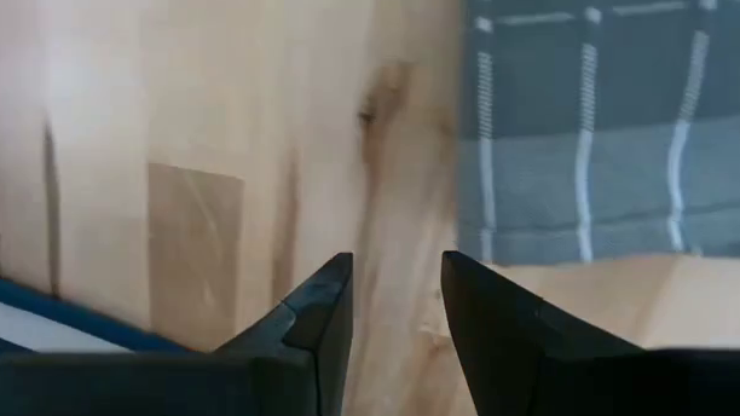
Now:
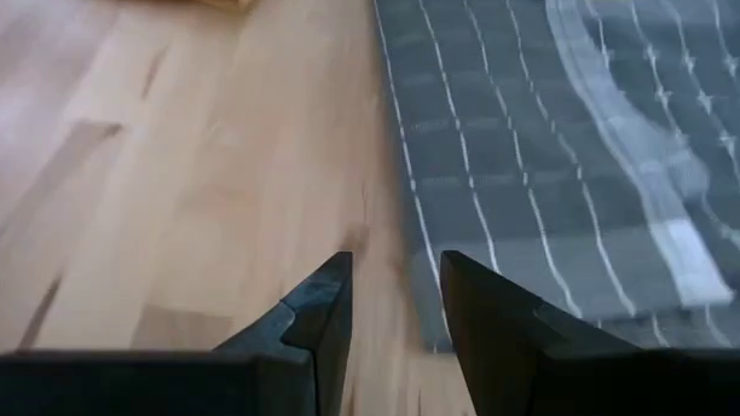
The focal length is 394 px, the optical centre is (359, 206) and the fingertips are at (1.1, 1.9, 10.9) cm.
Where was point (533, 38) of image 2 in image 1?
out of view
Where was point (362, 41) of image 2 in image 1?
out of view
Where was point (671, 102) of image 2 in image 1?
out of view
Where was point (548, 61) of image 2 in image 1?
out of view
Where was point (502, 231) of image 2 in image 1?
[614, 116]
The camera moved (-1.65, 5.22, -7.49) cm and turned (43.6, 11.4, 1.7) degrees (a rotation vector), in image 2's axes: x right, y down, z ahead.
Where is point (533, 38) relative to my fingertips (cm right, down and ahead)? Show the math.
In image 1: out of view, so can't triangulate
Depth by eye ≈ 26.3 cm
Right of the camera = (x - centre x) × depth / focal length = (533 - 359) × 26.3 / 394 = 11.6 cm
Down from the camera = (y - centre y) × depth / focal length = (38 - 206) × 26.3 / 394 = -11.2 cm
From the fingertips = (right, down, depth) - fingertips = (11.6, -11.2, 26.3) - (1.1, 1.9, 10.9) = (10.5, -13.1, 15.4) cm
Between the fingers? no
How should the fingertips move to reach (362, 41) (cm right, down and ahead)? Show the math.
In image 1: out of view, so can't triangulate
Depth by eye ≈ 27.7 cm
Right of the camera = (x - centre x) × depth / focal length = (362 - 359) × 27.7 / 394 = 0.2 cm
Down from the camera = (y - centre y) × depth / focal length = (41 - 206) × 27.7 / 394 = -11.6 cm
From the fingertips = (right, down, depth) - fingertips = (0.2, -11.6, 27.7) - (1.1, 1.9, 10.9) = (-0.9, -13.5, 16.8) cm
Between the fingers? no
